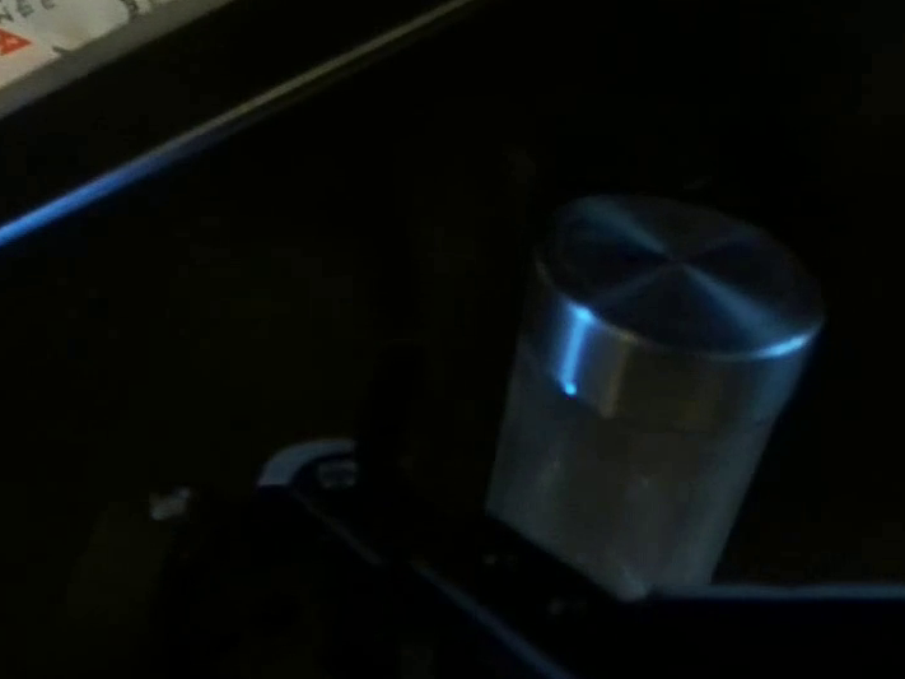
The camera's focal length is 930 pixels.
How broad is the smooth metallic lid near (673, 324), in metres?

approx. 0.040 metres

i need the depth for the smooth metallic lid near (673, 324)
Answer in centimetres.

approx. 12.8 centimetres

